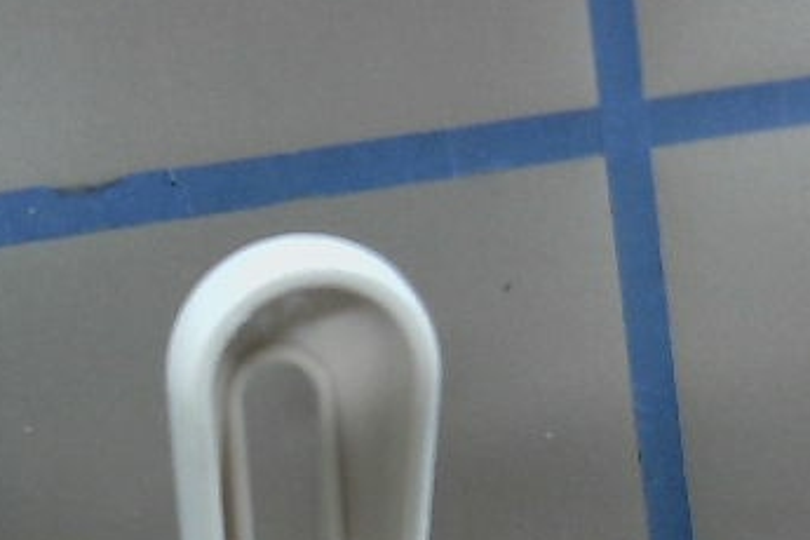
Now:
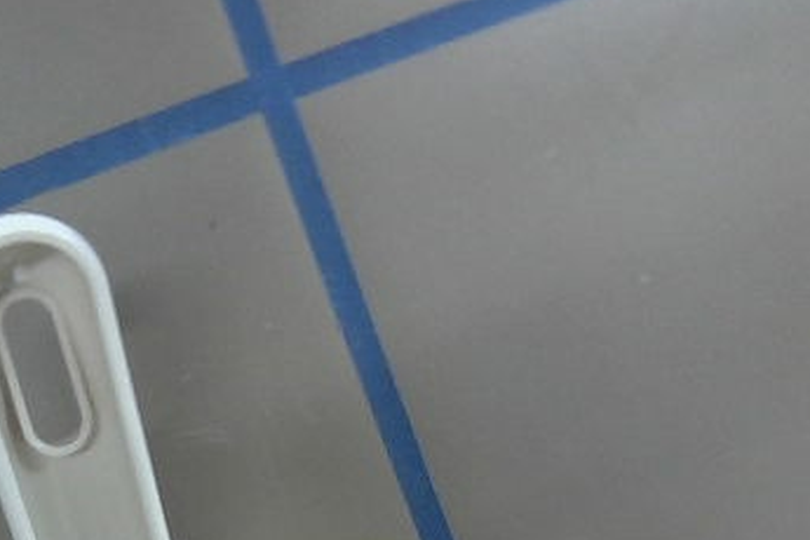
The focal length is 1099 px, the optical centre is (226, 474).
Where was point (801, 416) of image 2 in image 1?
out of view
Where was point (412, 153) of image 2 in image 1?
[785, 250]
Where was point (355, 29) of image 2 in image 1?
[752, 74]
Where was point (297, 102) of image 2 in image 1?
[653, 151]
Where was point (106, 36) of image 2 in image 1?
[431, 14]
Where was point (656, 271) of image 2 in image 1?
out of view
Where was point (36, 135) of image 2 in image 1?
[311, 121]
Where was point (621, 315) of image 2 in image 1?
out of view
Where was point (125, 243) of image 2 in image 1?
hidden
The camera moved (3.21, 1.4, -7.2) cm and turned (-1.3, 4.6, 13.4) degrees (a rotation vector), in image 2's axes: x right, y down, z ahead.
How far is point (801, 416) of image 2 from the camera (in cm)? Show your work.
Same point in image 1: out of view, so can't triangulate
Estimated depth ≈ 34.6 cm
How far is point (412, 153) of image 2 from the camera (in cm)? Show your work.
Same point in image 1: (785, 250)
Lens distortion: small
With the camera's turn undone = (785, 250) rotated by (1.3, -4.6, -13.4) degrees = (615, 122)
Shift in x = 615 - 412 = 203 px
Pixels from centre = 615 - 226 = 389 px
Depth = (focal length × move right - pixels from centre × move ahead) / shift = (1099 × 3.21 - 389 × (-7.2)) / 203 = (3527.79 - (-2800.8)) / 203 = 6328.59 / 203 = 31.2 cm
